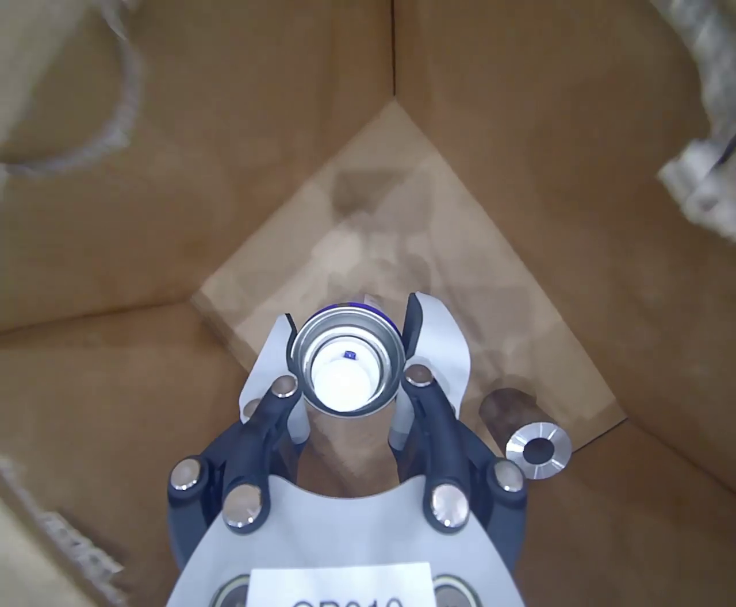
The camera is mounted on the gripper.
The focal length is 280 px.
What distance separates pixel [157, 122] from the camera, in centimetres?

Roughly 9.7cm from the viewpoint.

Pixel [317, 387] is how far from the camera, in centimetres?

I'd say 9.2cm.

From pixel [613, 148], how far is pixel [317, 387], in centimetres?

Looks like 12.1cm.

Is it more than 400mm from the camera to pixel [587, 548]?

no

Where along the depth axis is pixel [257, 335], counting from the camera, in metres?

0.232m, roughly.

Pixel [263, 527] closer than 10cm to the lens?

yes

